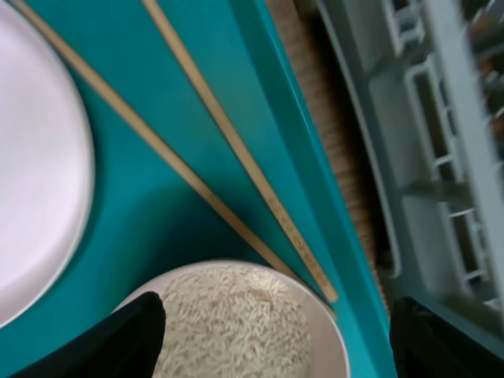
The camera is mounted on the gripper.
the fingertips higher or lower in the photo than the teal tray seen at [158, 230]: lower
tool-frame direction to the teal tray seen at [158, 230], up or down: down
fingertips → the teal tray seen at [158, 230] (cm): 11.7
